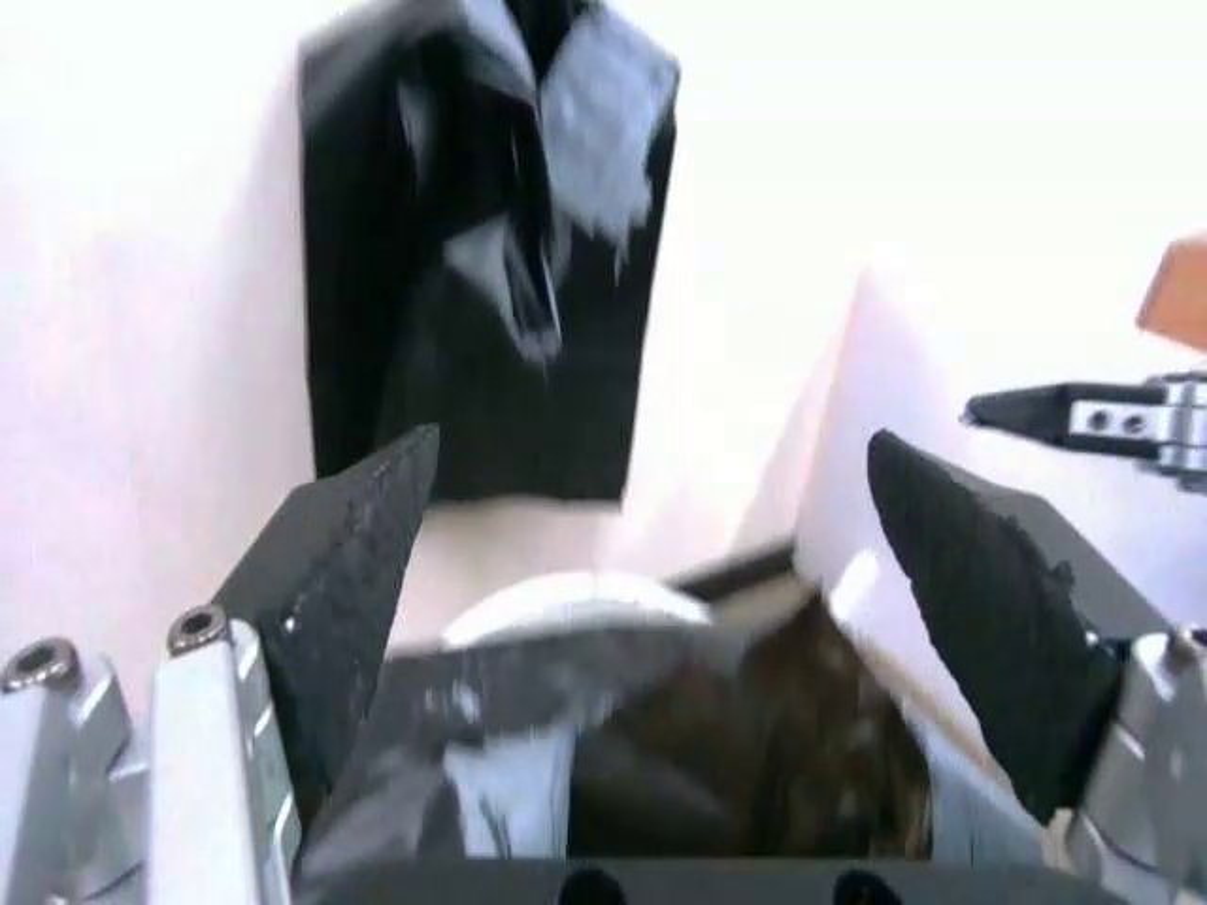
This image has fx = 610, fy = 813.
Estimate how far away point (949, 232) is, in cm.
93.7
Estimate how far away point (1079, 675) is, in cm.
8.0
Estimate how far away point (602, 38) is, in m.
0.435
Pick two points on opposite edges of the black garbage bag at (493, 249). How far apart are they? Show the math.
Real span ≈ 27.8 cm
Edge pixels: (306, 249), (655, 249)
Span in pixels = 655 − 306 = 349 px
